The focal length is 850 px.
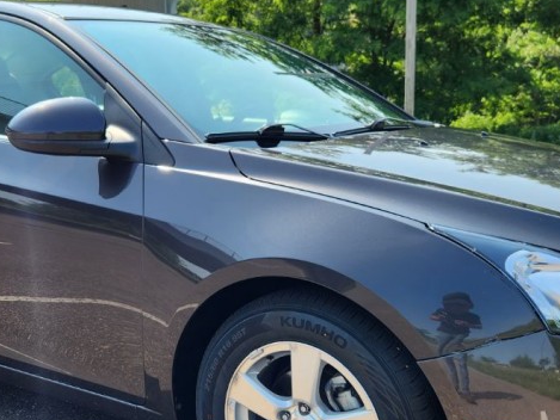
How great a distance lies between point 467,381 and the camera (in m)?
2.06

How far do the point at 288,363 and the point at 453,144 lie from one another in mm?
1070

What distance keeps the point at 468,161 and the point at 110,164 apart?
1120 millimetres

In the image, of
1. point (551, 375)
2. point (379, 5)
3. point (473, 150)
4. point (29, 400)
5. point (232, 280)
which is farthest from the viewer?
point (379, 5)

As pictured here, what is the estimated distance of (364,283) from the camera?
7.07 ft

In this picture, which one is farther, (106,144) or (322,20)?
(322,20)

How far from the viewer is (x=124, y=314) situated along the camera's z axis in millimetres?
2600

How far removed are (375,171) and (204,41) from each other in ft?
4.08

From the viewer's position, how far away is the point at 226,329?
2423 millimetres

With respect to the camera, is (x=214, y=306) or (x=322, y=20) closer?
(x=214, y=306)

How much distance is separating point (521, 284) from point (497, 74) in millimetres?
15378

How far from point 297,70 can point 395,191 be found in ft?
4.62

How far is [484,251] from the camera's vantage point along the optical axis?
2.09 metres

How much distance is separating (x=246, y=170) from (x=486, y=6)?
571 inches

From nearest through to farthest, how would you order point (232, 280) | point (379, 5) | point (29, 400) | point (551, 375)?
point (551, 375) → point (232, 280) → point (29, 400) → point (379, 5)

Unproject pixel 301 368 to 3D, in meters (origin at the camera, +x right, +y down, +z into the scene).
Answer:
(0.06, 0.43, 2.30)

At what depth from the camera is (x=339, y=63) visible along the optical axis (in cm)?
1702

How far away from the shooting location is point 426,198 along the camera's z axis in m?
2.25

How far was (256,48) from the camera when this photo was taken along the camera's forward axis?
3.63 meters

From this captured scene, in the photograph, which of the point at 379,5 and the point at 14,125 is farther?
the point at 379,5

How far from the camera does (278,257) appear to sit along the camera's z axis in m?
2.28

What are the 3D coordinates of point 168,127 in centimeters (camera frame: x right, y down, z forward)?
(-35, -26, 265)

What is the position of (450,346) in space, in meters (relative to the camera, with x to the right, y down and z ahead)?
(0.41, 0.33, 2.06)
